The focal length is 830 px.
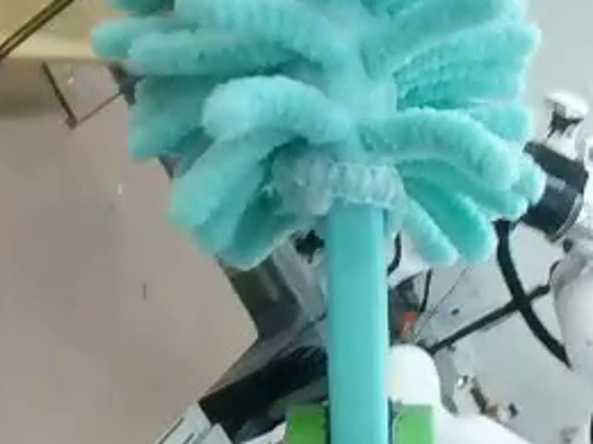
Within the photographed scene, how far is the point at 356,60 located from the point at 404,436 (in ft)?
0.207

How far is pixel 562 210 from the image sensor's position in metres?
0.848

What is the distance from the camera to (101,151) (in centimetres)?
121.1

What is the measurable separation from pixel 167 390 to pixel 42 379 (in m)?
0.236

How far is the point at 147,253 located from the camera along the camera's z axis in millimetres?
1180

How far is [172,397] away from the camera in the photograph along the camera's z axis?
1.044 metres

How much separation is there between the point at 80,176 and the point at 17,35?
39.5 cm

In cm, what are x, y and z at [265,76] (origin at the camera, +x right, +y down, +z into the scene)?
(-0.5, -2.2, 12.6)

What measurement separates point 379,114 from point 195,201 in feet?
0.103

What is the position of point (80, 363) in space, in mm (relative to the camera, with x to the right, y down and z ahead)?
(-245, 158, 908)

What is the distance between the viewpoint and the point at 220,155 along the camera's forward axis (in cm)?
12.6

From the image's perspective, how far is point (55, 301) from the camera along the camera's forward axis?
36.31 inches

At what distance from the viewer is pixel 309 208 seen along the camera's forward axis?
13.0cm

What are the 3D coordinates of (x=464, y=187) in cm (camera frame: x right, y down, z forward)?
(2.7, -0.6, 13.3)

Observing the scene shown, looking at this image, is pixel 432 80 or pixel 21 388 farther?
pixel 21 388

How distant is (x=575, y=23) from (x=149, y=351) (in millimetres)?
3280

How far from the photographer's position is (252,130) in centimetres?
11.9

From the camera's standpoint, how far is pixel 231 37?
0.395ft
